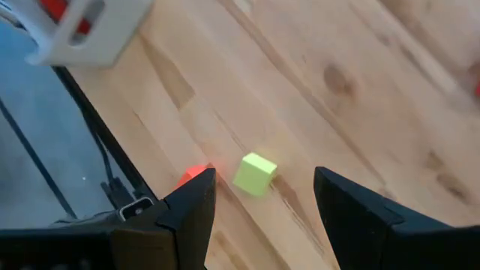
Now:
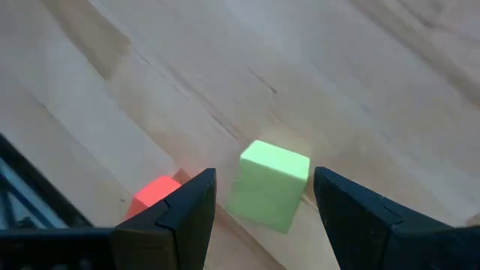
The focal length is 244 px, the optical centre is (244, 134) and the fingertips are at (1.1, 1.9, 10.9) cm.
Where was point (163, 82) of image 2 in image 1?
[209, 116]
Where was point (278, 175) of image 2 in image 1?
[260, 171]
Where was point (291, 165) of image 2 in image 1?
[267, 167]
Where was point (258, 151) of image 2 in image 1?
[252, 158]
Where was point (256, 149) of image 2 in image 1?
[251, 157]
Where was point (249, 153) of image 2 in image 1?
[247, 158]
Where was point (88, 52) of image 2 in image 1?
[171, 94]
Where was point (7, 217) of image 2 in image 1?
[108, 174]
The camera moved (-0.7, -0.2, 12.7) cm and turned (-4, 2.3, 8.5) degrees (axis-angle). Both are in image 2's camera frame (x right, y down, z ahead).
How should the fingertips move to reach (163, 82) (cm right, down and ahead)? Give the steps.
Same point in image 1: (209, 116)
Lens distortion: small
Corrected for the turn = (209, 116) rotated by (4, -2.3, -8.5) degrees = (195, 105)
Shift in x = 195 − 163 = 32 px
Pixels from centre = 195 − 244 = -49 px
Depth = (focal length × move right − pixels from centre × move ahead) ÷ shift = (244 × (-0.7) − (-49) × 12.7) ÷ 32 = (-170.8 − (-622.3)) ÷ 32 = 451.5 ÷ 32 = 14.1 cm
Right of the camera = (x − centre x) × depth ÷ focal length = (163 − 244) × 14.1 ÷ 244 = -4.7 cm
Down from the camera = (y − centre y) × depth ÷ focal length = (82 − 134) × 14.1 ÷ 244 = -3.0 cm
Offset = (right, down, depth) − fingertips = (-4.7, -3.0, 14.1) − (1.1, 1.9, 10.9) = (-5.8, -4.9, 3.2) cm
Would closing now pinch that exact spot? no
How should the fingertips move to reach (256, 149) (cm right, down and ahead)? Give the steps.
Same point in image 1: (251, 157)
Lens distortion: small, but the parallax is too slight for a reliable depth
Depth by eye ≈ 11.4 cm
Right of the camera = (x − centre x) × depth ÷ focal length = (256 − 244) × 11.4 ÷ 244 = 0.6 cm
Down from the camera = (y − centre y) × depth ÷ focal length = (149 − 134) × 11.4 ÷ 244 = 0.7 cm
Offset = (right, down, depth) − fingertips = (0.6, 0.7, 11.4) − (1.1, 1.9, 10.9) = (-0.5, -1.2, 0.5) cm
Would closing now pinch that exact spot? maybe
